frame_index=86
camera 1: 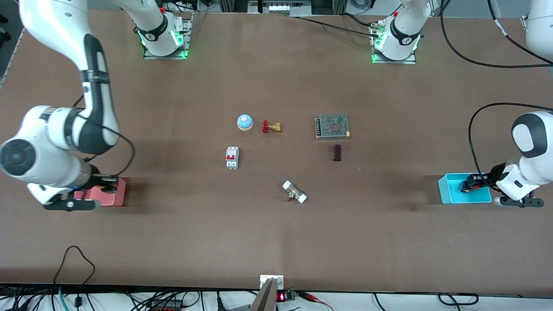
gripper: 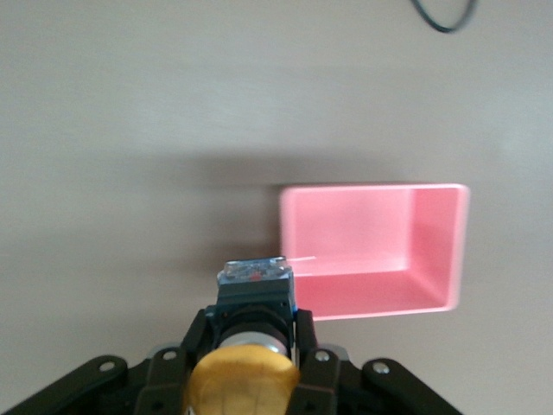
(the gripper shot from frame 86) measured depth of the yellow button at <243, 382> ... 101mm.
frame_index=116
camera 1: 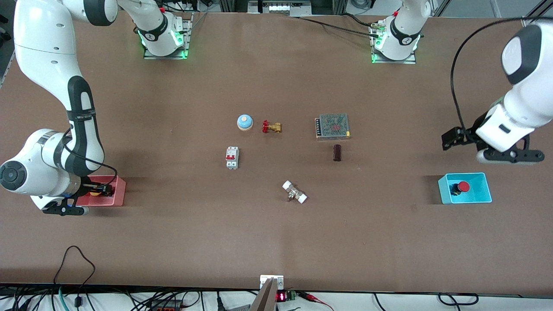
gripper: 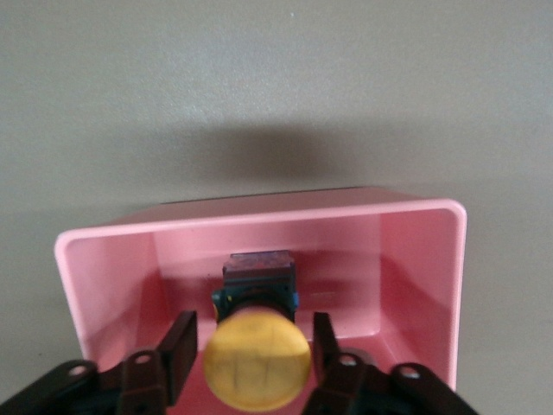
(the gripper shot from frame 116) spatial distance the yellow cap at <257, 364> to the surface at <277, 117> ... 121mm.
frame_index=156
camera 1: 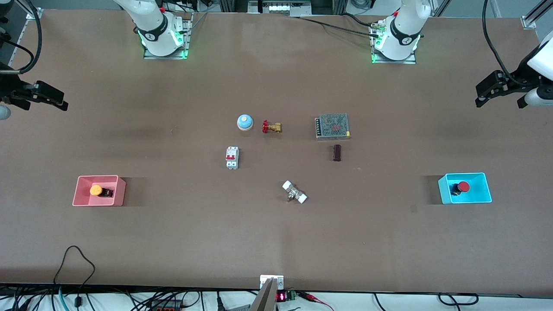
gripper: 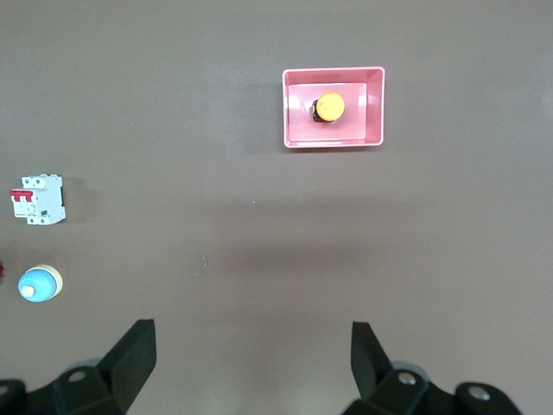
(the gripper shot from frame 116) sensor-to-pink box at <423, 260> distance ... 150mm.
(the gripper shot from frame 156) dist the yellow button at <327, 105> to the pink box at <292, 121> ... 95mm.
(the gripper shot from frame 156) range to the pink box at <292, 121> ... 548mm.
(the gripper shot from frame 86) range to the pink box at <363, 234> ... 336mm.
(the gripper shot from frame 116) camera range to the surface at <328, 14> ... 169mm.
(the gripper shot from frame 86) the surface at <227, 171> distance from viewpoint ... 312mm.
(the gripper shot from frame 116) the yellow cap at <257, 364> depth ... 117mm.
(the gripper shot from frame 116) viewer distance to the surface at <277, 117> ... 179mm.
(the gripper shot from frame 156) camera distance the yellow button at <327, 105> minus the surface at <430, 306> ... -144mm.
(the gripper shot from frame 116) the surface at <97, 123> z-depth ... 177mm.
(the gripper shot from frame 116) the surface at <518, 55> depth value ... 177mm.
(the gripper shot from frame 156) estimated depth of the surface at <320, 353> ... 627mm.
